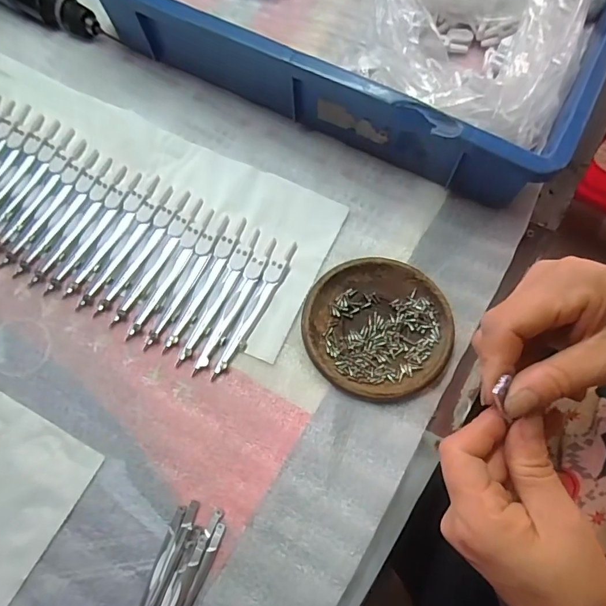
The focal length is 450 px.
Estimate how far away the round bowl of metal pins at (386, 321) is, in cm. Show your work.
Endpoints: (300, 330), (454, 330)
Actual size ≈ 12.1 cm
Apparent size = 454 − 300 = 154 px
Depth = focal length × actual size / apparent size = 450 × 12.1 / 154 = 35.4 cm
